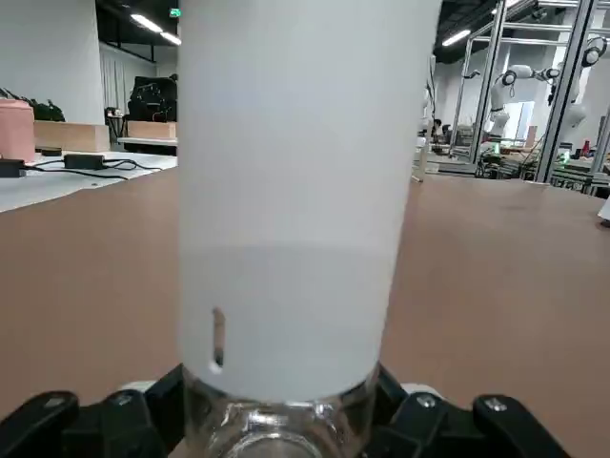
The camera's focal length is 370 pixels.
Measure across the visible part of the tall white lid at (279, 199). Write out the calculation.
Physical size ≈ 5.7 cm
Edges: (179, 198), (405, 201)
Size in the image = √((405 - 179)² + (201 - 198)²) = 226 px
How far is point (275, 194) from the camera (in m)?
0.082
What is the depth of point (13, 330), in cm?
22.5
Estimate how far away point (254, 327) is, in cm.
9.1
